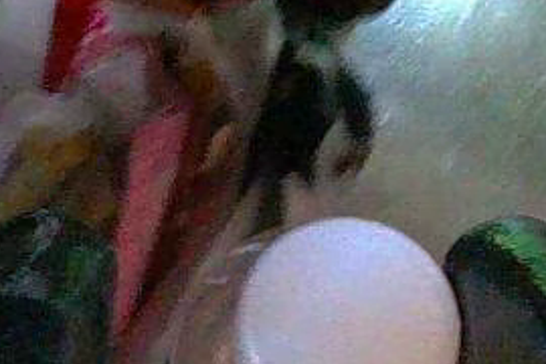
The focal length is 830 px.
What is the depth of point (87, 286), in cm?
9.0
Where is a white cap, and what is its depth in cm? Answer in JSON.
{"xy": [350, 318], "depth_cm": 10.0}
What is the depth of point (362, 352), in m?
0.098
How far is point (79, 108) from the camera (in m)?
0.357
